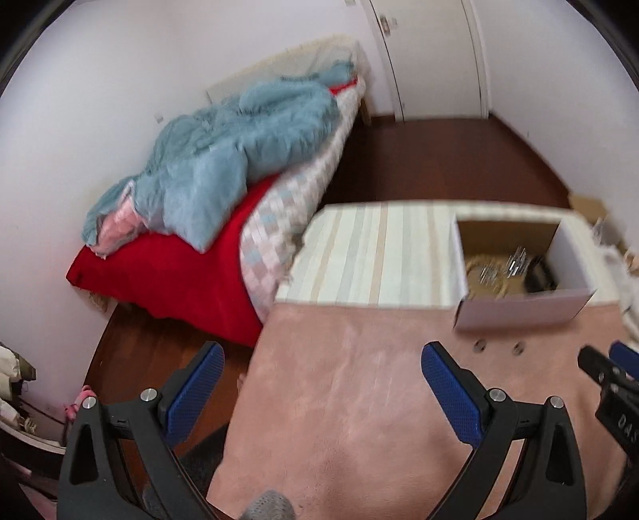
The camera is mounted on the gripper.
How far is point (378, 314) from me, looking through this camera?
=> 30.5 cm.
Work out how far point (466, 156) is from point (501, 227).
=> 139.1 cm.
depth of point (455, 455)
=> 16.8 cm.
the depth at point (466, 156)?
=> 124.9 cm.
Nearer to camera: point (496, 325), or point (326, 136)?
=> Point (496, 325).
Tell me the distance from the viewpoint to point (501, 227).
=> 25.6 cm.
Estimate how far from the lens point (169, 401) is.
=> 6.2 cm.
